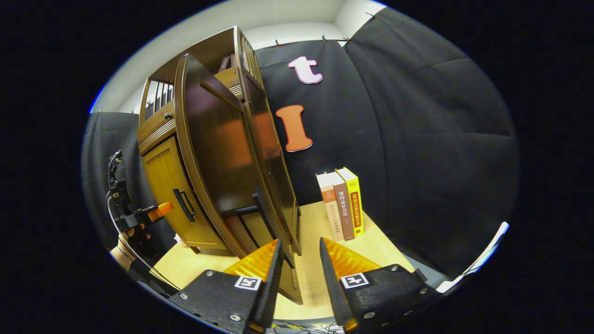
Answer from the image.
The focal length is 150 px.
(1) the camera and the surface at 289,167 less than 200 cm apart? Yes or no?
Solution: Yes.
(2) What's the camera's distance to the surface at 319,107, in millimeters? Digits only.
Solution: 882
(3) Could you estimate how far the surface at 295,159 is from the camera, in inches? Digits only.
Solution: 37.2
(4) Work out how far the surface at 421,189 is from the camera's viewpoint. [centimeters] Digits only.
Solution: 66.1
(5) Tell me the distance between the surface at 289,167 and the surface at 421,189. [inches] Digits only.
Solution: 33.8
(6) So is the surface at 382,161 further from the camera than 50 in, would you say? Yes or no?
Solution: No.
